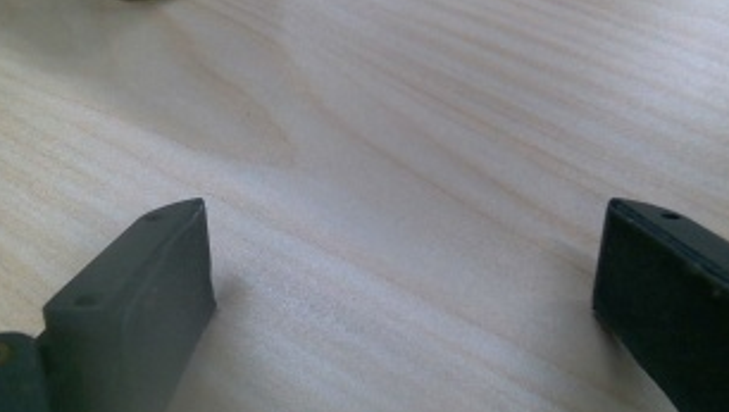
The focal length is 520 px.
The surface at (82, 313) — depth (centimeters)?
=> 5.9 cm.
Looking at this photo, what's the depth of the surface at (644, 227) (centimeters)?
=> 7.9 cm.
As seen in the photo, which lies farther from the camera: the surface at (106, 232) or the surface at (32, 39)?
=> The surface at (32, 39).
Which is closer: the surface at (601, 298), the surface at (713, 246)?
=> The surface at (713, 246).
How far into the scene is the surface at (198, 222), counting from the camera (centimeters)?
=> 8.5 cm.
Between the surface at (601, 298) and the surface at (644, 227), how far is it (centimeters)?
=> 2.8 cm.
